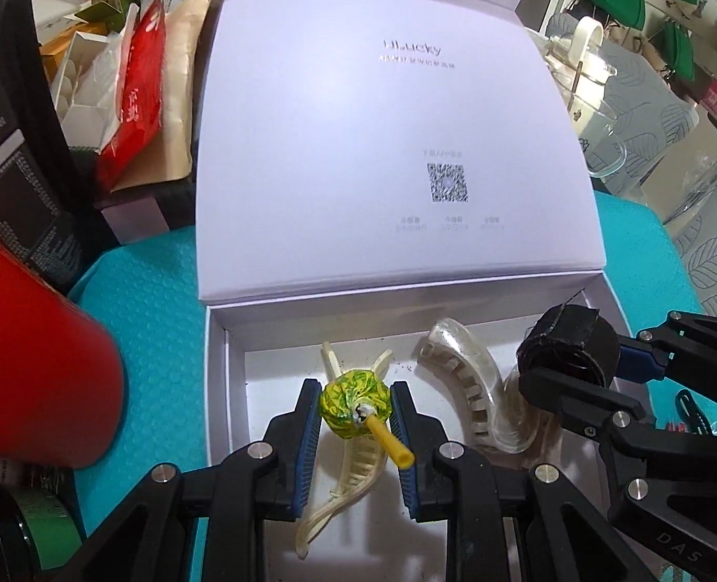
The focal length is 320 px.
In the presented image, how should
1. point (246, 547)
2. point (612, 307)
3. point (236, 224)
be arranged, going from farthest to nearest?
point (612, 307)
point (236, 224)
point (246, 547)

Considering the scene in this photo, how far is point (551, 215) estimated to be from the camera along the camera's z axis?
0.480 feet

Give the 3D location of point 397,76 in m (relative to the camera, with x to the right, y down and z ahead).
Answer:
(0.021, -0.110, 0.137)

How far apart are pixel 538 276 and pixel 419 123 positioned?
0.095 meters

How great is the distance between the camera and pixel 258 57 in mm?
126

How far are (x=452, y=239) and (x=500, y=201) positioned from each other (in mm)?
35

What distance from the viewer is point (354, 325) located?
15.4cm

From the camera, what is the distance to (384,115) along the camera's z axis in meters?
0.134

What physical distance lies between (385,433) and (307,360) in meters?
0.085

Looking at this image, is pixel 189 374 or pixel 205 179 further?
pixel 189 374

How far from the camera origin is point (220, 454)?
0.335ft

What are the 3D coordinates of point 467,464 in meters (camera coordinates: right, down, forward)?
(0.028, 0.043, 0.069)

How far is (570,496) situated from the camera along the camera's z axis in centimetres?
5.1

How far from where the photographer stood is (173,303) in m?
0.171

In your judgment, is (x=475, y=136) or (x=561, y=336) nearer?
(x=561, y=336)

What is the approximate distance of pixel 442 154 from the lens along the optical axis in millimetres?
137

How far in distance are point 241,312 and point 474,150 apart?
13.2 cm

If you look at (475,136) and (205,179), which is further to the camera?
(475,136)

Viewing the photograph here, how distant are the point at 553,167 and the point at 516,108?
0.133 feet

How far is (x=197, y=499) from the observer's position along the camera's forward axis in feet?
0.193

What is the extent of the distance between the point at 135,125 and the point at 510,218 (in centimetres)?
19.7

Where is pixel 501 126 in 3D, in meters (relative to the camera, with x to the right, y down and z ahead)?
(0.077, -0.090, 0.145)

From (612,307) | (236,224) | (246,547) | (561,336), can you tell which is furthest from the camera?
(612,307)
